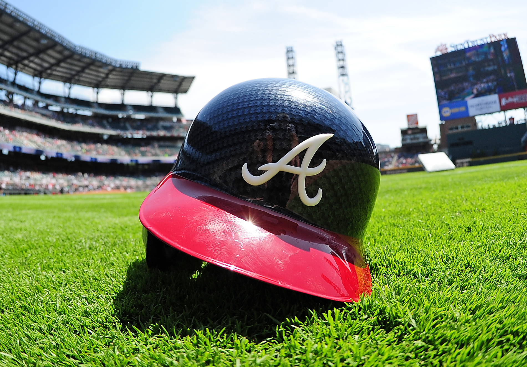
Along its longest axis, how long is the red helmet brim in centimetres? Leave out the unit.
21.6
For a two-finger grasp, how wide is the white script a logo in centimetres? Leave out the unit.
7.6
distance from camera to the white script a logo in centimetres? Leave out the unit.
35.2
